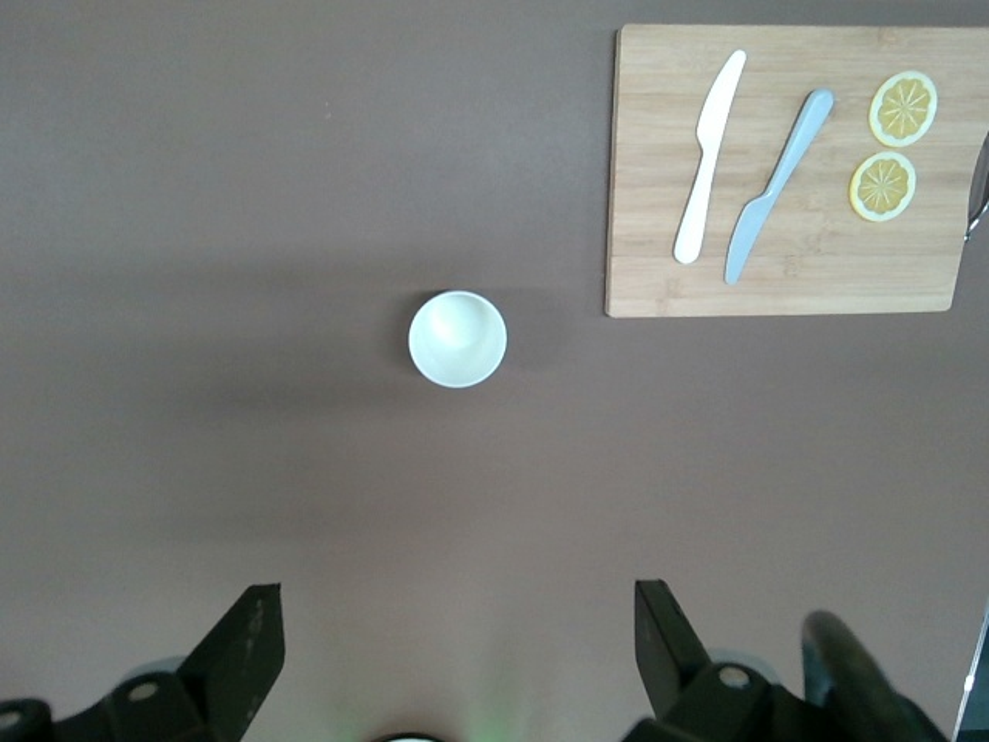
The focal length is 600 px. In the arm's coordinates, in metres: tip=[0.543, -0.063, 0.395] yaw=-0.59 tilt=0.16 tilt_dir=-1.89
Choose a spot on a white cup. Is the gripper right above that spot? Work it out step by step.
White cup: pixel (458, 336)
Where the gripper would land: (462, 326)
Offset right in the picture ~ -0.003 m
Offset up in the picture ~ -0.009 m
Picture right, in the arm's axes = (cos(yaw), sin(yaw)) = (cos(-0.59), sin(-0.59)) = (0.831, -0.556)
Picture up, in the arm's axes = (-sin(yaw), cos(yaw)) = (0.556, 0.831)
Move = offset right * picture right + offset up * picture up = -0.003 * (0.831, -0.556) + (-0.009) * (0.556, 0.831) = (-0.007, -0.006) m
Target = tip + move = (0.543, -0.063) + (-0.007, -0.006) = (0.536, -0.069) m
Length of the move = sqrt((-0.007)**2 + (-0.006)**2) = 0.009 m
Lined up (within 0.02 m)? 0.009 < 0.02, so yes
